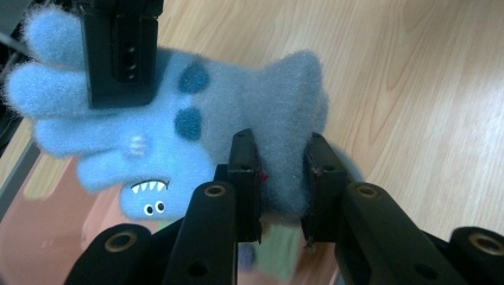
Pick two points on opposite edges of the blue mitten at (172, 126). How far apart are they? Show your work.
Actual span: about 10.7 cm
Edge pixels: (9, 98), (302, 149)
Apparent span = sqrt((302 - 9)^2 + (149 - 98)^2) = 297 px
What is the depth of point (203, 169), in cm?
9.9
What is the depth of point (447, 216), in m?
0.180
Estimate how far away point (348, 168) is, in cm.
21.2
